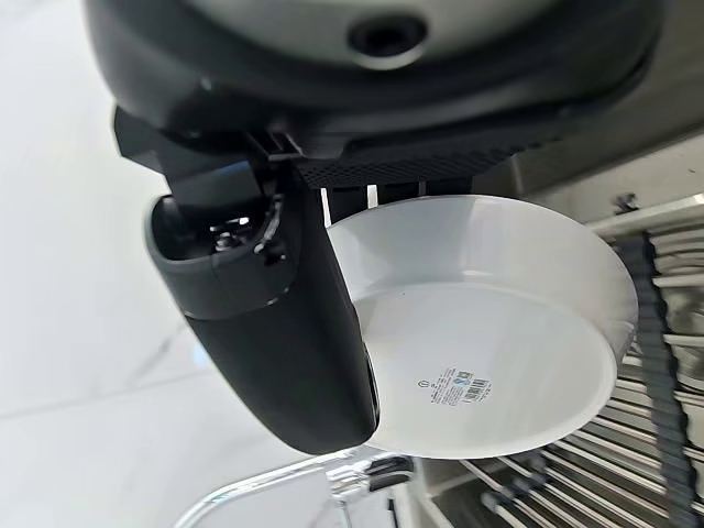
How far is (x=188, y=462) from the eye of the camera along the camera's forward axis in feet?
1.40

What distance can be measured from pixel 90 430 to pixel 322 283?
1.635 feet

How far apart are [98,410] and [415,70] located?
0.52m

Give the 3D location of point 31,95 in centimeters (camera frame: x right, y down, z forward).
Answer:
(-40.0, -22.6, 40.5)

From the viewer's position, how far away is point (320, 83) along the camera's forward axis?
1.75 inches

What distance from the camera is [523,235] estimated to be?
12.2 centimetres

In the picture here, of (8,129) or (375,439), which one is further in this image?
(8,129)

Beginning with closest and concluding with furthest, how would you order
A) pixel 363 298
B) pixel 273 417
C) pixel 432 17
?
pixel 432 17
pixel 273 417
pixel 363 298

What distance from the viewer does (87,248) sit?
413mm

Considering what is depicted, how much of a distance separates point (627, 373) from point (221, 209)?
22.3 centimetres

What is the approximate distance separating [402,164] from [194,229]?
4.9 cm

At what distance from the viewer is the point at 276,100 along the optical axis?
0.151ft

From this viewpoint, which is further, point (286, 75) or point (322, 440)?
point (322, 440)

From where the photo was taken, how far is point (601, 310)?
12.7 centimetres

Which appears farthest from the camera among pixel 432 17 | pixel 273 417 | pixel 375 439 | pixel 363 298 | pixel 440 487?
pixel 440 487

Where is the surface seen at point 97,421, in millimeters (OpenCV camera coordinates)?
(-314, 181, 407)

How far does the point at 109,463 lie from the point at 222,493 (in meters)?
0.16

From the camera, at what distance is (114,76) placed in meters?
0.05

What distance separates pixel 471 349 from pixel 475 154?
3.81 inches

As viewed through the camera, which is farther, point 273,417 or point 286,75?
point 273,417

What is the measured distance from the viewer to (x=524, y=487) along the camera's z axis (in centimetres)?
25.9

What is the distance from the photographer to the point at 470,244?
0.12m

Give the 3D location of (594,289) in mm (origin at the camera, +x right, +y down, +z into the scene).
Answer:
(93, 6, 126)
